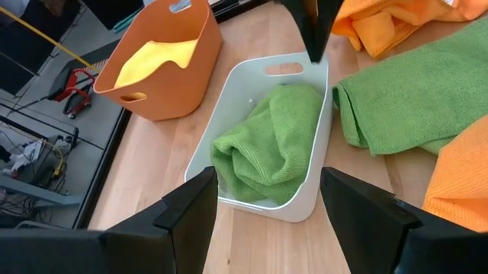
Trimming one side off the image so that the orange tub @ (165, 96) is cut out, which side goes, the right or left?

left

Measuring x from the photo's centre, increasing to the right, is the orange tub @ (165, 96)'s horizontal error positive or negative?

negative

